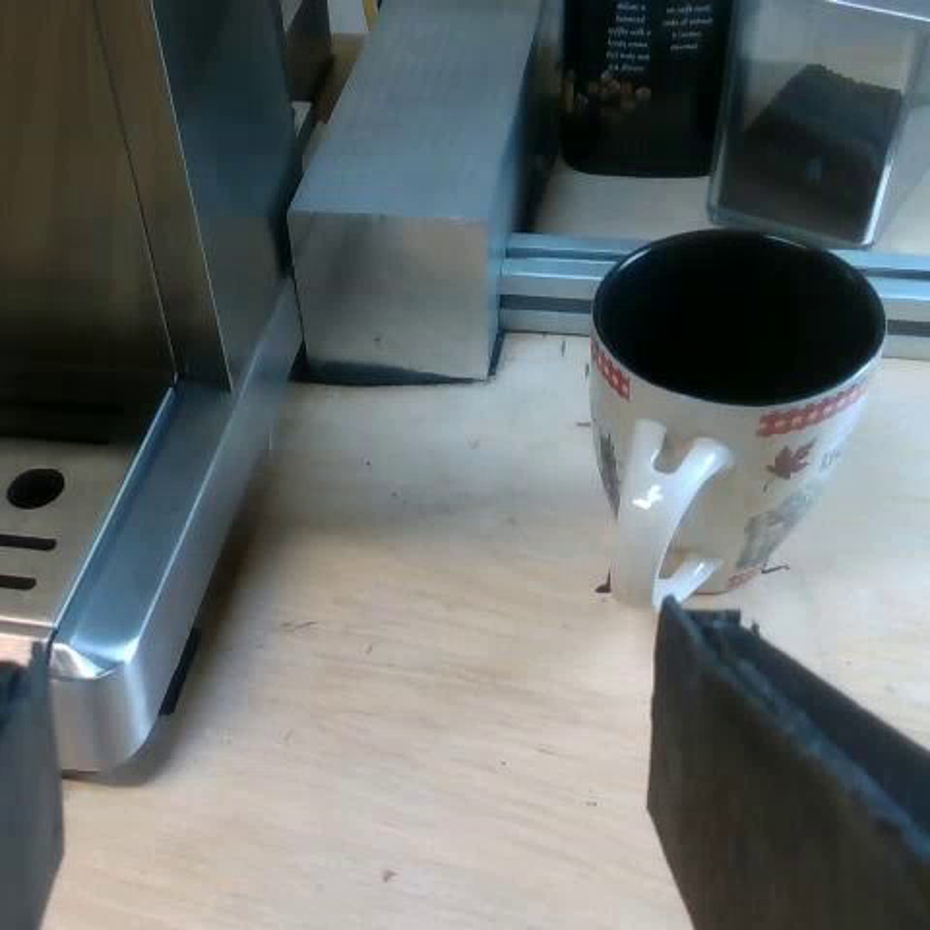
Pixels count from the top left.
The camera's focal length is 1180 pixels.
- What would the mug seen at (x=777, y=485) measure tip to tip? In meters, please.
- 0.114 m
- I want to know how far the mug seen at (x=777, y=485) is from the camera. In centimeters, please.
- 34.3 cm
